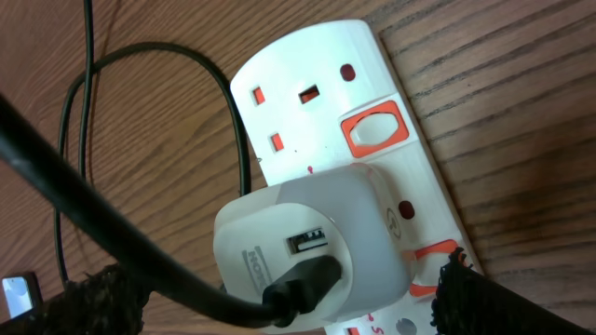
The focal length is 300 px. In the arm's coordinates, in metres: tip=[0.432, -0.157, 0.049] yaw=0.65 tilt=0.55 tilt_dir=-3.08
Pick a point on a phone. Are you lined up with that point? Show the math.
Phone: at (20, 284)
Where the gripper would land: (294, 276)
Error right in the image ≈ -0.369 m
Error up in the image ≈ -0.128 m
Image right, in the arm's axes = (cos(yaw), sin(yaw)) = (cos(0.65), sin(0.65)) = (0.796, 0.605)
Image up, in the arm's axes = (-sin(yaw), cos(yaw)) = (-0.605, 0.796)
Move = error right × image right + error up × image up = -0.369 × (0.796, 0.605) + (-0.128) × (-0.605, 0.796) = (-0.216, -0.325) m
New position = tip + move = (0.432, -0.157) + (-0.216, -0.325) = (0.216, -0.482) m
Distance to move = √((-0.216)² + (-0.325)²) = 0.390 m
Lined up (within 0.02 m)? 0.390 ≥ 0.02, so no
